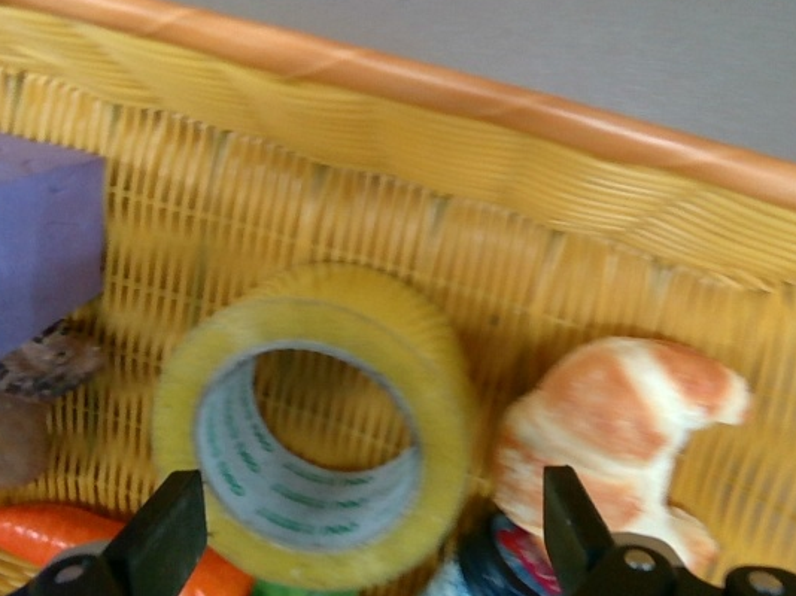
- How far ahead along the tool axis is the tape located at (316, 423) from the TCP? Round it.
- About 8cm
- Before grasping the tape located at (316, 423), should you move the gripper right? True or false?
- False
